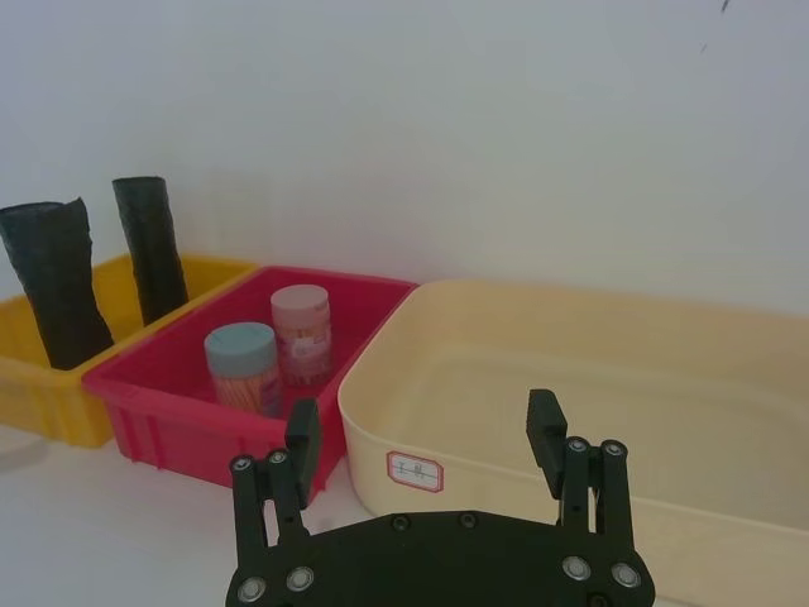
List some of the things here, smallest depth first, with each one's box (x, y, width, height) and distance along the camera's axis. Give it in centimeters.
red plastic bin: [83, 267, 333, 225], 31.8 cm
jar with blue lid: [205, 322, 77, 95], 34.4 cm
yellow plastic bin: [0, 255, 257, 193], 35.4 cm
black cylindrical object: [0, 199, 113, 172], 36.5 cm
jar with pink lid: [271, 285, 60, 101], 40.8 cm
beige plastic bin: [339, 281, 470, 326], 40.8 cm
black cylindrical object: [113, 177, 75, 148], 45.6 cm

